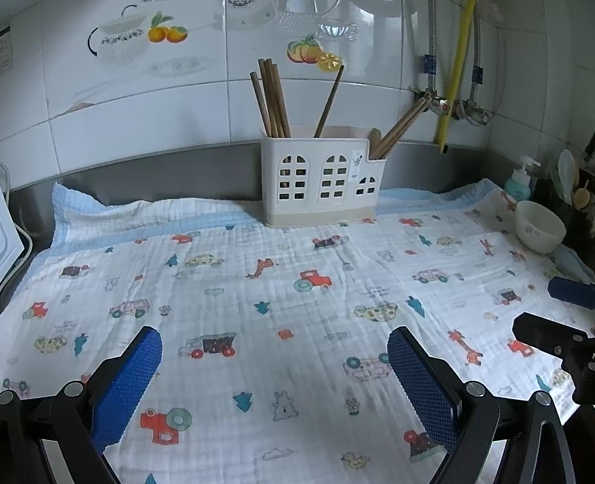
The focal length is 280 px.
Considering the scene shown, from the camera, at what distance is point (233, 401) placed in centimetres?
20.0

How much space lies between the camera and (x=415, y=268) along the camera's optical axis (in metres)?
0.358

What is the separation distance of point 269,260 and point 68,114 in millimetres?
425

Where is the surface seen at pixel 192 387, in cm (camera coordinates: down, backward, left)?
(12.5, -20.6, 8.8)

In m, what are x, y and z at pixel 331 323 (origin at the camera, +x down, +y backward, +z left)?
(0.083, -0.277, -0.035)

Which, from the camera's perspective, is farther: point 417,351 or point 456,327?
point 456,327

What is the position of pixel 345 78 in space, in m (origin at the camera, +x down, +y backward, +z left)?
(-0.292, -0.441, -0.091)

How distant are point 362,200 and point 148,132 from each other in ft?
1.225

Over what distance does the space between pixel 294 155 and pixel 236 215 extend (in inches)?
5.69

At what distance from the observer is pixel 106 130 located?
0.365 metres

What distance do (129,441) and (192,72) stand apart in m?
0.482

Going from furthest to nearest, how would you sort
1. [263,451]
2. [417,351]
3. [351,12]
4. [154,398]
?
[351,12], [154,398], [263,451], [417,351]

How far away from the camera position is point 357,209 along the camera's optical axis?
0.455 meters

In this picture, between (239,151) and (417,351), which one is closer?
(417,351)

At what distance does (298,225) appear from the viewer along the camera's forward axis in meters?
0.436

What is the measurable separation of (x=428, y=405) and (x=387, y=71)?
1.800ft

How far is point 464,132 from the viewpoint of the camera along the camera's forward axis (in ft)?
1.841

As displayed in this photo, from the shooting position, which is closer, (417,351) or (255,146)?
(417,351)

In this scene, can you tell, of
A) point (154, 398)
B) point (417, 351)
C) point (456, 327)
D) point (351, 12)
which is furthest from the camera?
point (351, 12)

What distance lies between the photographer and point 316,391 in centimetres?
21.3

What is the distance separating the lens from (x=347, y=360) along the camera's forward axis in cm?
24.1

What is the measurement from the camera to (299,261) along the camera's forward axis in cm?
36.3

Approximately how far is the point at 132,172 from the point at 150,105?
117 mm
